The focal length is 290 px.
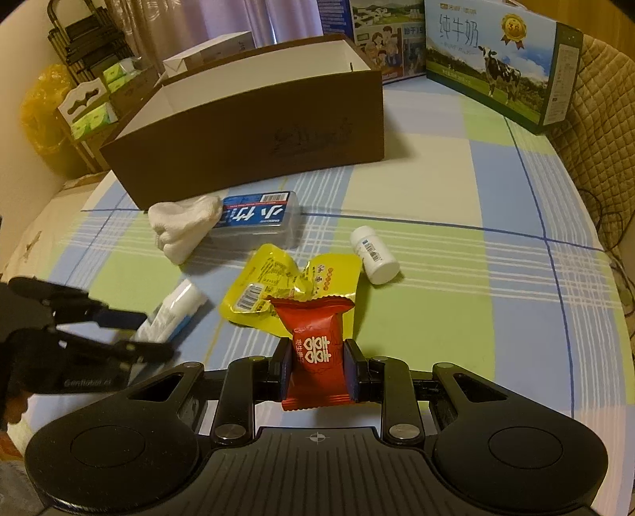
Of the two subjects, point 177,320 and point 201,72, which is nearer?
point 177,320

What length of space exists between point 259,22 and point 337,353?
1600 mm

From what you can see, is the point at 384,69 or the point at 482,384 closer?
the point at 482,384

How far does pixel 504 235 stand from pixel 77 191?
5.412 ft

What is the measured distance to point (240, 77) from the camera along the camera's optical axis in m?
0.426

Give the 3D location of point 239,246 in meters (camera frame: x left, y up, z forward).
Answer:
(0.076, 0.027, 0.285)

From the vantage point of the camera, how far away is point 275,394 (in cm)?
9.5

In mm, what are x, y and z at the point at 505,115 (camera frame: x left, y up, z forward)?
(-316, 267, 370)

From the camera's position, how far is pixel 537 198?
268mm

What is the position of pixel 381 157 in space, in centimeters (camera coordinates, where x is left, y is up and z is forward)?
(-7.7, 14.0, 33.0)

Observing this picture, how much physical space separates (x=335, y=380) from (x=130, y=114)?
0.449 meters

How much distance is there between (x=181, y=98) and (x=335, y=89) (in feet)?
1.166

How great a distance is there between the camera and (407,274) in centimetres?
24.3

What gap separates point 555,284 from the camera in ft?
0.684

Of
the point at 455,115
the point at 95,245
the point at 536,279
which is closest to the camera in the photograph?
the point at 536,279

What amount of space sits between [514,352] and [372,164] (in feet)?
0.840

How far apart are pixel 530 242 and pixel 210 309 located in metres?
0.314

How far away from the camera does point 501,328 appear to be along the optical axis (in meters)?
0.199

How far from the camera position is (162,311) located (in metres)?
0.226

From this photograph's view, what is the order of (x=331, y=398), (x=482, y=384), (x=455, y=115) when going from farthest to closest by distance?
(x=455, y=115) > (x=331, y=398) > (x=482, y=384)

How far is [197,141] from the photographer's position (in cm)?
28.7

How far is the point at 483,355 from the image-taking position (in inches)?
7.51

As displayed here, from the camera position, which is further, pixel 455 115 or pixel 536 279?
pixel 455 115
